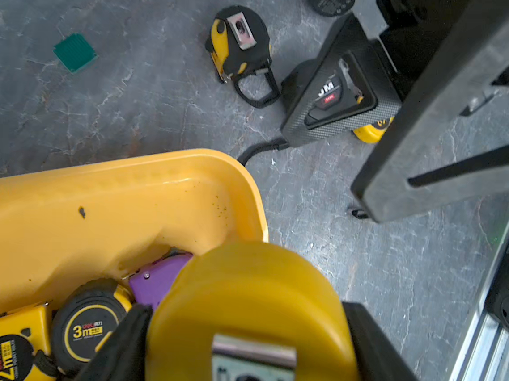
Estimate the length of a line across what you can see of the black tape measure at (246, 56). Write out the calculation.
Actual size ≈ 5.8 cm
Opposite edges: (214, 64), (270, 51)
Size in the image = √((270 - 214)² + (64 - 51)²) = 57 px
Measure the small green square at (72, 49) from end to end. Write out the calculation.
Actual size ≈ 3.0 cm
Opposite edges: (65, 39), (84, 65)
Size in the image = √((84 - 65)² + (65 - 39)²) = 32 px
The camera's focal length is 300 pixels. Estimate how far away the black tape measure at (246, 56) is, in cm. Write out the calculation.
Depth = focal length · actual size / size in the image = 300 · 5.8 / 57 = 30.5 cm
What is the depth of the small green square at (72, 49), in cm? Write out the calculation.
Depth = focal length · actual size / size in the image = 300 · 3.0 / 32 = 28.1 cm
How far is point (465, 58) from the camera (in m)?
0.084
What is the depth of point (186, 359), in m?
0.072
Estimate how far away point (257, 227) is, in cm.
26.0
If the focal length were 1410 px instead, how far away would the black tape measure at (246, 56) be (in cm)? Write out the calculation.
Depth = focal length · actual size / size in the image = 1410 · 5.8 / 57 = 143.5 cm
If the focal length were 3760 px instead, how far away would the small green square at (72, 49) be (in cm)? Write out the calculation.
Depth = focal length · actual size / size in the image = 3760 · 3.0 / 32 = 352.5 cm
